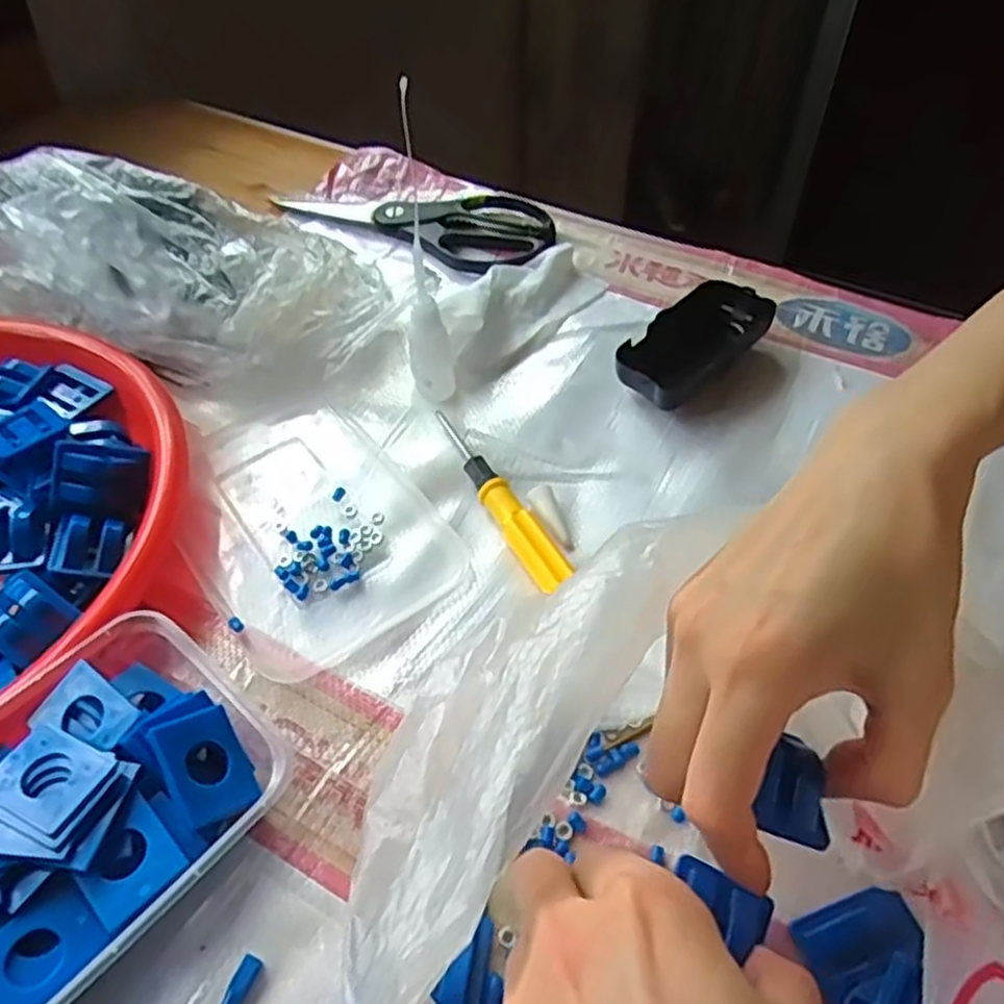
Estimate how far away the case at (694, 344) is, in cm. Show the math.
Opposite edges: (631, 390), (754, 289)
True size across the view ≈ 9.8 cm
Apparent size = √((754 - 631)² + (390 - 289)²) = 159 px
Focal length ≈ 780 px
Depth = focal length × true size / apparent size = 780 × 9.8 / 159 = 48.1 cm
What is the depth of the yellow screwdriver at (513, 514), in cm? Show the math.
Opposite edges: (436, 409), (556, 588)
True size across the view ≈ 11.5 cm
Apparent size = √((556 - 436)² + (588 - 409)²) = 216 px
Depth = focal length × true size / apparent size = 780 × 11.5 / 216 = 41.5 cm
